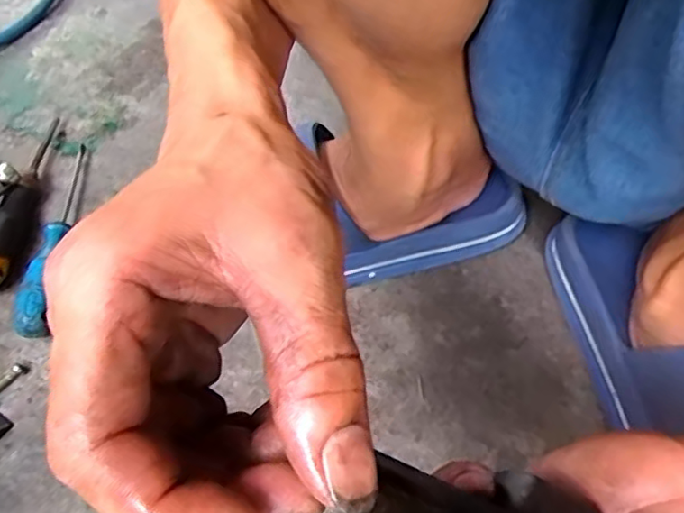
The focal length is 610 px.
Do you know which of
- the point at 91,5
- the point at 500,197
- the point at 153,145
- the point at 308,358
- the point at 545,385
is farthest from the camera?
the point at 91,5

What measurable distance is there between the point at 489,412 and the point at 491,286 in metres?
0.097

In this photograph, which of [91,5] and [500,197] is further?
[91,5]

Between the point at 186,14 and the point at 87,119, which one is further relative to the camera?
the point at 87,119

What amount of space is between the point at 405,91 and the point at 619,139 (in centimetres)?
10.0

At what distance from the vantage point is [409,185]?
377mm

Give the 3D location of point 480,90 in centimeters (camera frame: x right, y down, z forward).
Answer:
(6.9, -8.3, 31.5)

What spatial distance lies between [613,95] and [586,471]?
0.140 metres

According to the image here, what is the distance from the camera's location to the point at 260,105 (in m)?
0.192

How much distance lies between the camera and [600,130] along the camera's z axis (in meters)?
0.266

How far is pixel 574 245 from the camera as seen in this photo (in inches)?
16.52

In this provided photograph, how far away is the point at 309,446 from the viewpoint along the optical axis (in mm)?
139

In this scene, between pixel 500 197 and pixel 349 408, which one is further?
pixel 500 197

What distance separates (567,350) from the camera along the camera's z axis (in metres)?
0.402

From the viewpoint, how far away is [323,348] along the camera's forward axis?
144 millimetres

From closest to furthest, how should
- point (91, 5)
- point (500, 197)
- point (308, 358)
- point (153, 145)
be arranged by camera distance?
point (308, 358)
point (500, 197)
point (153, 145)
point (91, 5)

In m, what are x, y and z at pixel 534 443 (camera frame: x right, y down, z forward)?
(0.110, 0.108, 0.366)

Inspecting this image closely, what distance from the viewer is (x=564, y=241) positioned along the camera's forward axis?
43.0cm

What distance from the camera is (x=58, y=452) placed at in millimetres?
126

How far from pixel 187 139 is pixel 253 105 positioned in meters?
0.024

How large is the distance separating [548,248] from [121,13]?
564 mm

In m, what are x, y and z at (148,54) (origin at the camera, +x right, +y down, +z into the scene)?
(-0.205, -0.213, 0.630)

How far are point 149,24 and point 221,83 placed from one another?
558 mm
